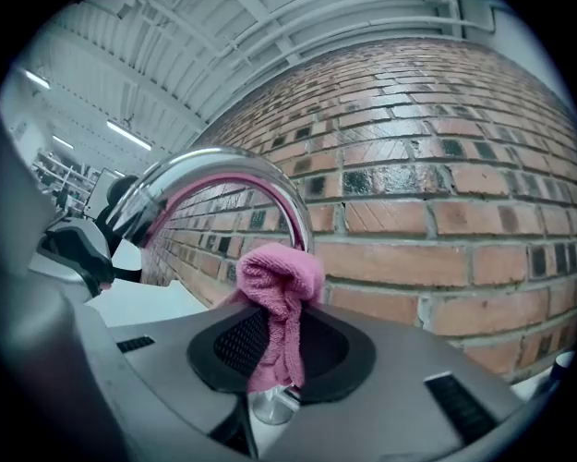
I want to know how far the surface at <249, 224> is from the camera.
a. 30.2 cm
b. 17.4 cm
a
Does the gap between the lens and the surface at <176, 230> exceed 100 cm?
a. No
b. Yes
a
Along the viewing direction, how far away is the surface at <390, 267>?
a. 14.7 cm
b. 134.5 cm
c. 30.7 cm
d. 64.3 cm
a
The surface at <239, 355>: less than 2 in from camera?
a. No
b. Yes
a
